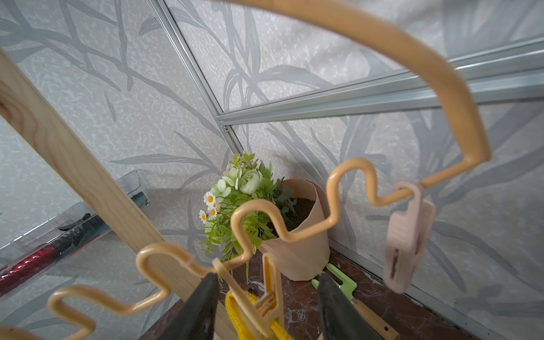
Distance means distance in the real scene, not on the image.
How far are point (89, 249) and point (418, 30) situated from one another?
0.813m

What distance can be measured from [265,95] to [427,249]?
1.331 ft

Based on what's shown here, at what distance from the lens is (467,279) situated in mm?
295

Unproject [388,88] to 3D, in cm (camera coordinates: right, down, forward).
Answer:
(12.6, -7.9, 19.7)

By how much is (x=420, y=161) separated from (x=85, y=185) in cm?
37.3

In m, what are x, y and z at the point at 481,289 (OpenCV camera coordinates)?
(0.325, 0.166, 0.287)

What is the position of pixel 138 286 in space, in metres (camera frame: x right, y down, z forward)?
(-0.415, 0.353, 0.625)

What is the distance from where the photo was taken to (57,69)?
0.459 metres

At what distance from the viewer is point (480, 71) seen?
144mm

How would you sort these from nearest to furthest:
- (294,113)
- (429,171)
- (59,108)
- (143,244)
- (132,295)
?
(143,244) < (429,171) < (294,113) < (59,108) < (132,295)

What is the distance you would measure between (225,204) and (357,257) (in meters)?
0.374

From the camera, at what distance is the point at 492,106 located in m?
0.175

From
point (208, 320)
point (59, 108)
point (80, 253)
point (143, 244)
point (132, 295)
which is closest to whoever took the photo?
point (208, 320)

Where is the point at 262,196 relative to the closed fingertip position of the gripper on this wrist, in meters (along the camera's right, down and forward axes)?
(-0.007, -0.009, 0.244)

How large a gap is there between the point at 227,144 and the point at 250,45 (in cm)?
37.4

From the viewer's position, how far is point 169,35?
21.48 inches

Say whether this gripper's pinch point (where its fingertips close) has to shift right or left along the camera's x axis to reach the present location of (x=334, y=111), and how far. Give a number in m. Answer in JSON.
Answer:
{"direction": "right", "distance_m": 0.091}

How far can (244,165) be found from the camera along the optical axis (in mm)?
414

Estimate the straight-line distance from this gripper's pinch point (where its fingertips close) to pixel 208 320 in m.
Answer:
0.030

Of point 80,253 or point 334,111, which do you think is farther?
point 80,253

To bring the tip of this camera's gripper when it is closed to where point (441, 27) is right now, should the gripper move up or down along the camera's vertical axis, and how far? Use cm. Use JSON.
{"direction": "up", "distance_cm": 17.0}

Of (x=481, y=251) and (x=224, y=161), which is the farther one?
(x=224, y=161)

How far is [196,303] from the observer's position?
7.3cm

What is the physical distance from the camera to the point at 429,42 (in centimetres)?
18.2

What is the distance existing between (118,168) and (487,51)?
2.372 ft

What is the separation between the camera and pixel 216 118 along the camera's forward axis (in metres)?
0.647

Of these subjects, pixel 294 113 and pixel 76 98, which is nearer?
pixel 294 113
